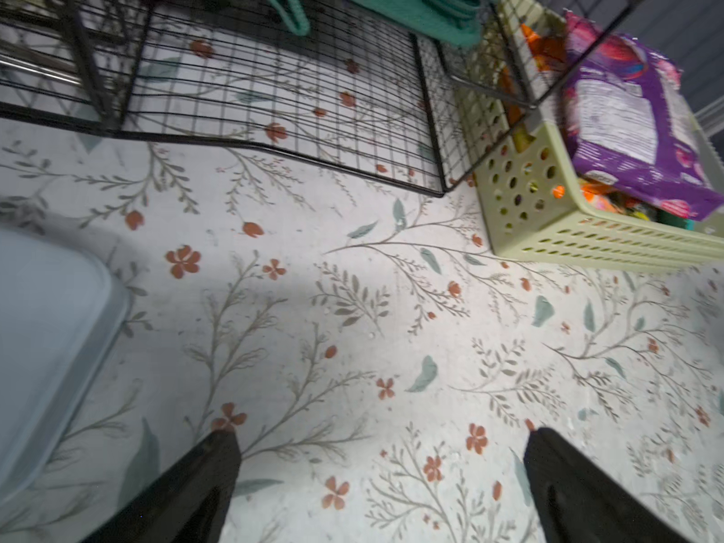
What depth would a depth sensor at the camera report for pixel (222,317) in mm? Reply in plain English.
Answer:
Relative to the camera, pixel (222,317) sits at a depth of 163 millimetres.
94 millimetres — is pixel (524,198) closer than that to the camera?
Answer:
No.
Need depth of pixel (93,466) from the camera. Report lengths in mm. Reply in plain English.
Answer:
The z-distance from the camera to pixel (93,466) is 128 millimetres.
Judge whether pixel (130,42) lies more than 400 millimetres away from the camera.
Answer:
No.
Work out how far pixel (667,98) is from the camera's viewpoint. Report lengths in mm. Reply in plain English.
Answer:
Along the camera's viewing axis, pixel (667,98) is 233 millimetres out.
How far do you reckon pixel (222,317) is from pixel (623,102) in mm? Reply in plain English.
Answer:
The straight-line distance between pixel (222,317) and pixel (623,102) is 312 millimetres.
How far into the scene is pixel (642,188), counting from the camera in mm? Reply in plain English.
Answer:
Seen from the camera, pixel (642,188) lies at a depth of 215 millimetres.
